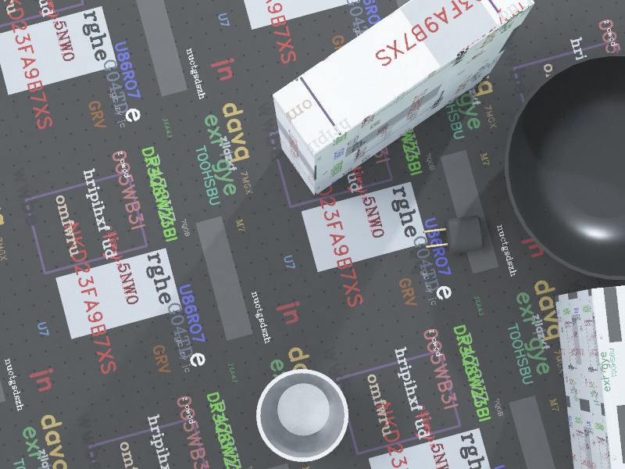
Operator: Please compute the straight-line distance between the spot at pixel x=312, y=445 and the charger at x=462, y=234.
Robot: about 0.22 m
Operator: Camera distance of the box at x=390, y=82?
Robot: about 0.99 m
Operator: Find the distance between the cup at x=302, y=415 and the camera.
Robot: about 1.24 m
